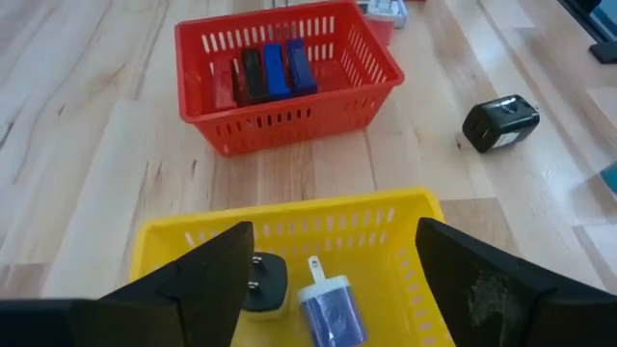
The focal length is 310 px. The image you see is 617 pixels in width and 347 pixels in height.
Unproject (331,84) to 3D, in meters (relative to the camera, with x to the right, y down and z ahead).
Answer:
(0.019, -0.087, 0.293)

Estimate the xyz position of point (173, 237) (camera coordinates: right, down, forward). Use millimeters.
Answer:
(-72, 32, 163)

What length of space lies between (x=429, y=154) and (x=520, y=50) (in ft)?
0.615

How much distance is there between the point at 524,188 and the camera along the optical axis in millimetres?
236

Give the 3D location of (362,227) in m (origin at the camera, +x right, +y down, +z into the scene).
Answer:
(0.030, 0.030, 0.182)

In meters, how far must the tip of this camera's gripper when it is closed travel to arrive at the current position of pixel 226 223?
0.075

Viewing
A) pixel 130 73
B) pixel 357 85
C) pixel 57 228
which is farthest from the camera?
pixel 130 73

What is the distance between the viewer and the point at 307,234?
179 mm

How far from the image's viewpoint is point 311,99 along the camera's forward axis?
0.676 feet

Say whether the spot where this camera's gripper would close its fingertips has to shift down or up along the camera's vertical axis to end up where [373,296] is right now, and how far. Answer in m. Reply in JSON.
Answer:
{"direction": "down", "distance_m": 0.054}

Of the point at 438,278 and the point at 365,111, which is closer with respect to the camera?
the point at 438,278

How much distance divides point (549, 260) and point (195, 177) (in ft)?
0.834

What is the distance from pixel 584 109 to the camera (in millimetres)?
281

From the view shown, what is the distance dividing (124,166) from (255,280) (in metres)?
0.156

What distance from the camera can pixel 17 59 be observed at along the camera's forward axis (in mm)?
311

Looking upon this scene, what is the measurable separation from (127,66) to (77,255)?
19.4cm

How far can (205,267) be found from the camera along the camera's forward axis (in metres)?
0.070

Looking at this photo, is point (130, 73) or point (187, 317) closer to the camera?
point (187, 317)

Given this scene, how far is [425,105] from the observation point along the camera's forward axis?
11.11 inches

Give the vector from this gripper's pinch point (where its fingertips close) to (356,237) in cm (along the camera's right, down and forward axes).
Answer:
(1.8, 1.8, 8.0)

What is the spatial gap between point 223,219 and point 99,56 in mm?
273

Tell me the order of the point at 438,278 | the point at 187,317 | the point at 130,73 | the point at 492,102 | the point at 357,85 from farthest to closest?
1. the point at 130,73
2. the point at 357,85
3. the point at 492,102
4. the point at 438,278
5. the point at 187,317

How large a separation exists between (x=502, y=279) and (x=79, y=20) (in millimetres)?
460

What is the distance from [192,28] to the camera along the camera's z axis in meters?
0.249

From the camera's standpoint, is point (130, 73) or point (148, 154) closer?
point (148, 154)

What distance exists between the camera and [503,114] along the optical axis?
23.2 cm

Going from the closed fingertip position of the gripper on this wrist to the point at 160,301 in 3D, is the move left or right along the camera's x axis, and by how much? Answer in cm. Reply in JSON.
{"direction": "left", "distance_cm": 3.7}
